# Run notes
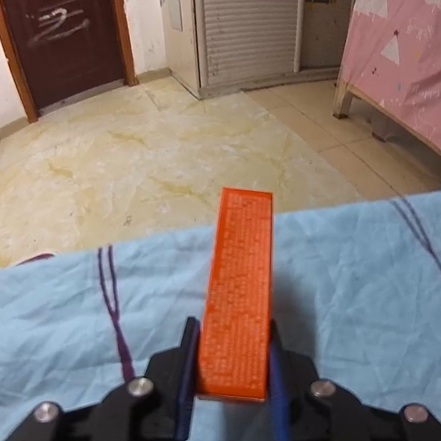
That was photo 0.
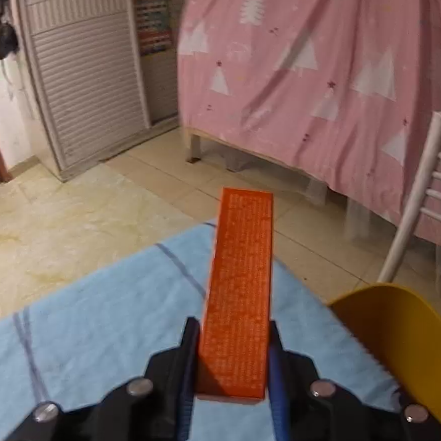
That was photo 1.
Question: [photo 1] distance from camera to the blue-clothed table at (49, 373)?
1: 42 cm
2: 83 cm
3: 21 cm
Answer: 3

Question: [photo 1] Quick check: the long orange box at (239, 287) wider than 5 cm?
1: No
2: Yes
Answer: 1

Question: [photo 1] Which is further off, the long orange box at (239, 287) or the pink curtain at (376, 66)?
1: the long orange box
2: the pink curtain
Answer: 2

